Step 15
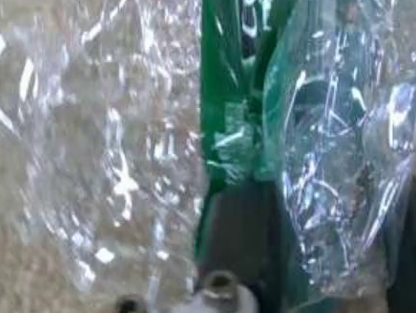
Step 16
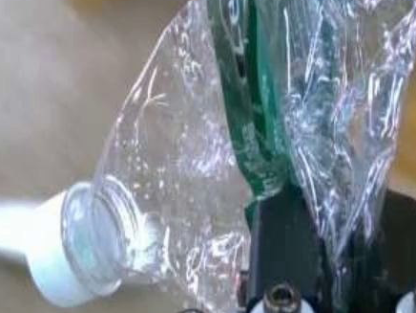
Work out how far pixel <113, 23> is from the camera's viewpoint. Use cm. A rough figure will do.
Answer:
109 cm
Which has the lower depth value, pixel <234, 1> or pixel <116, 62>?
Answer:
pixel <234, 1>
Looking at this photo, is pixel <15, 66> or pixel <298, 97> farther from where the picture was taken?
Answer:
pixel <15, 66>
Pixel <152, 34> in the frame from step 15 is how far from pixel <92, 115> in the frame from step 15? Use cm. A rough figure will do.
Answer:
2 cm
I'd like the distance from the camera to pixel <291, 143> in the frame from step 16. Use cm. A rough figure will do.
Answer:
12 cm
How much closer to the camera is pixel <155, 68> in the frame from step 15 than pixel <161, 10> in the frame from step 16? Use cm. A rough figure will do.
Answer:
100 cm
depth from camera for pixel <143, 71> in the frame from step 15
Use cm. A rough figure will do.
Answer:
13 cm
